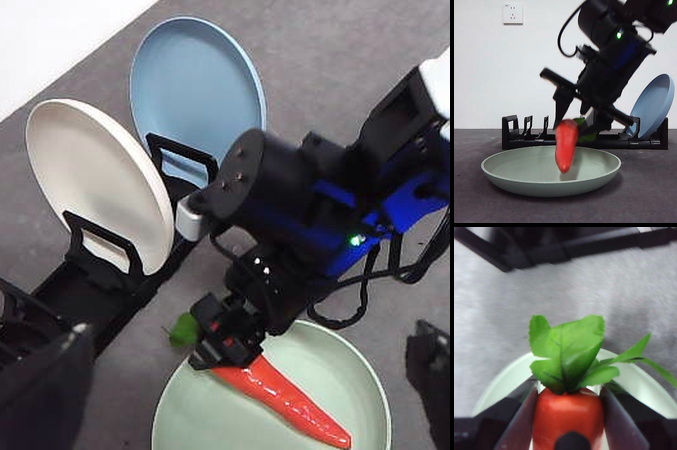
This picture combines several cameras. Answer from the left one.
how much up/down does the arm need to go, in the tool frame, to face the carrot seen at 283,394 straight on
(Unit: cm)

23.4 cm down

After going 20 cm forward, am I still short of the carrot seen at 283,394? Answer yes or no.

Yes

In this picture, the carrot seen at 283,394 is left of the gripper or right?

Right

